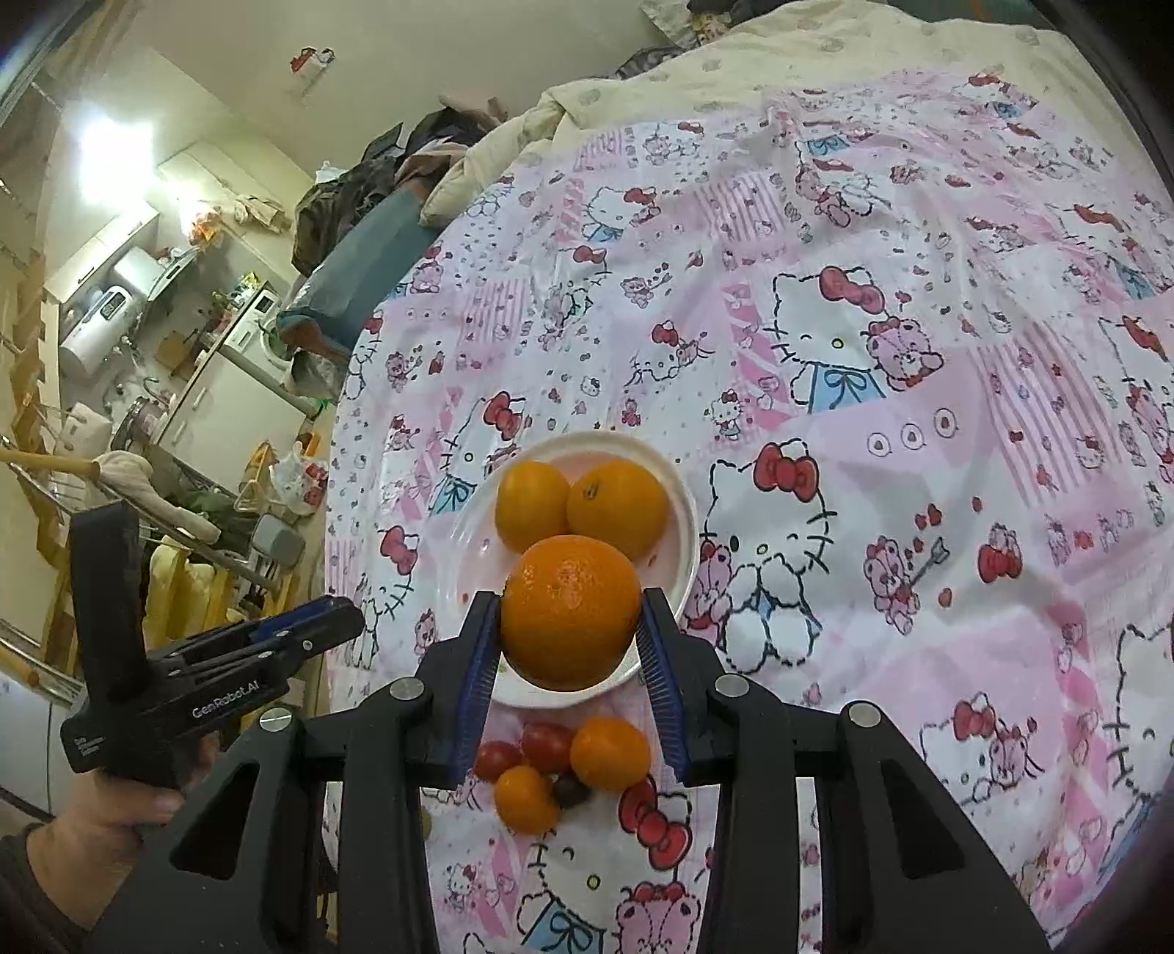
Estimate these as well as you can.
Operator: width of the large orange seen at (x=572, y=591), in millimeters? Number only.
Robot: 34
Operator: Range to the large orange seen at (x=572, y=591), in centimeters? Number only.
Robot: 10.6
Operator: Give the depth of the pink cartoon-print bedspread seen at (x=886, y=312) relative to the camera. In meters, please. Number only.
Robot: 0.236
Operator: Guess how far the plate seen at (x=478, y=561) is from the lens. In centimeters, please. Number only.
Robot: 34.6
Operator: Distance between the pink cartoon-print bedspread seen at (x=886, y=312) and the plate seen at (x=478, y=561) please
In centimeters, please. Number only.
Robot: 35.4
